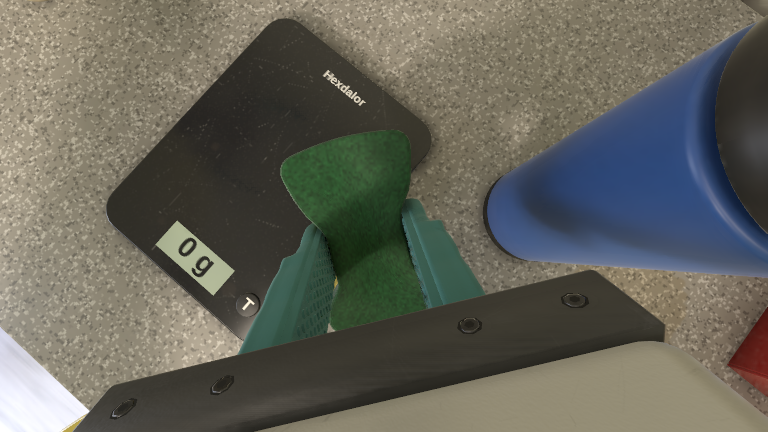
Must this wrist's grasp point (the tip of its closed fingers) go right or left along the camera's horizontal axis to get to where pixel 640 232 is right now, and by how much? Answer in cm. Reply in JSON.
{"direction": "right", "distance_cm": 9.9}

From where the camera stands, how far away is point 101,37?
0.975 ft

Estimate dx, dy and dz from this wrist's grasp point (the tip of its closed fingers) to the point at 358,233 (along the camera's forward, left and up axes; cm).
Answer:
(-1.8, 0.4, -0.1)

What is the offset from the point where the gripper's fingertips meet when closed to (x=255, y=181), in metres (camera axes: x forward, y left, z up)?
(0.082, 0.092, 0.035)

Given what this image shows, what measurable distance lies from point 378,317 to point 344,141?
0.091 metres

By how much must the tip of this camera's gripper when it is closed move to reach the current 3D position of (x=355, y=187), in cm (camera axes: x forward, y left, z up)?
(-2.3, 0.5, 2.2)

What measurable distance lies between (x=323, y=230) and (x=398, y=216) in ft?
0.120

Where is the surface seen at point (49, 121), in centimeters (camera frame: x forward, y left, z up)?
(28.9, 28.4, 8.0)

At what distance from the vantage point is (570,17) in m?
0.301

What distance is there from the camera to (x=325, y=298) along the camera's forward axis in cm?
14.1

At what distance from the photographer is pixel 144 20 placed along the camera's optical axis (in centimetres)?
29.9

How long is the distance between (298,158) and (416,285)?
0.084 meters

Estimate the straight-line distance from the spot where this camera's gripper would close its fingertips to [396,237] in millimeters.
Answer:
26

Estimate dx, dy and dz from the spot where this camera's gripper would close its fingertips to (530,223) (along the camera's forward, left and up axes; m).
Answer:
(0.011, -0.093, 0.004)

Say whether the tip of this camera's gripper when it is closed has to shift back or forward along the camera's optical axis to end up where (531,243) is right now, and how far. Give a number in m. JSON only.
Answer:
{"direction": "forward", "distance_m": 0.026}

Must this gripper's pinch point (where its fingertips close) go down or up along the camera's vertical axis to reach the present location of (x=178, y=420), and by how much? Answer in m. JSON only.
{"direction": "down", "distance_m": 0.029}

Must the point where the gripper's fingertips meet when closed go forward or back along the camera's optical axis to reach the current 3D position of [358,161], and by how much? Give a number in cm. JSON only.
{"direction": "back", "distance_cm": 2.5}

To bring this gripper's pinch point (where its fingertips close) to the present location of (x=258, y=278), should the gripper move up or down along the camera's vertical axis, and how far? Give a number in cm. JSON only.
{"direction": "down", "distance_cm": 4.0}

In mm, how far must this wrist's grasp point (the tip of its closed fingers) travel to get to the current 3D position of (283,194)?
109

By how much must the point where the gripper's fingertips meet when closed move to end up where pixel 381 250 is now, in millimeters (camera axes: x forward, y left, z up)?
(-17, -8, -9)
